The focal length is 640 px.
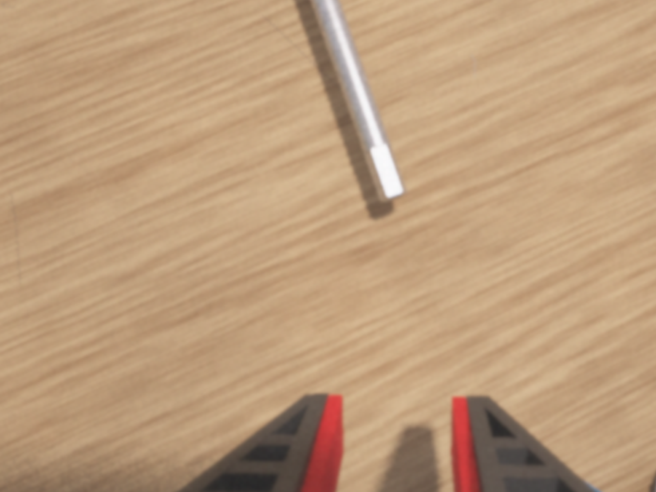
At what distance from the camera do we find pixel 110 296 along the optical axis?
0.437ft

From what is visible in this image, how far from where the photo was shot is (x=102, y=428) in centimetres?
13.0

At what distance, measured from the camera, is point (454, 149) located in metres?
0.13

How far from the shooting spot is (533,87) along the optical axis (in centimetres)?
13.4

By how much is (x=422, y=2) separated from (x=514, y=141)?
0.118 feet

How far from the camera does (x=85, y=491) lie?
0.423ft

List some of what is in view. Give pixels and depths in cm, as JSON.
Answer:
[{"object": "screwdriver", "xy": [353, 79], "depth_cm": 12.5}]

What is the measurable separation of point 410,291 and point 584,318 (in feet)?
0.12

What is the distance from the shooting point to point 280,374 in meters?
0.13

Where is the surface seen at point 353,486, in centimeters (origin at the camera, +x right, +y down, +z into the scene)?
(0.5, 4.7, 12.7)

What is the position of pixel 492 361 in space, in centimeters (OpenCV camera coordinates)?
(3.3, 2.3, 12.8)

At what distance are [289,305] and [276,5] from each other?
0.06 m

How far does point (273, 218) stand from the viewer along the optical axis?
0.13 m

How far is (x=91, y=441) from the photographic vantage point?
0.426 ft

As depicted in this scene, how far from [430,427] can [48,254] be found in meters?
0.08
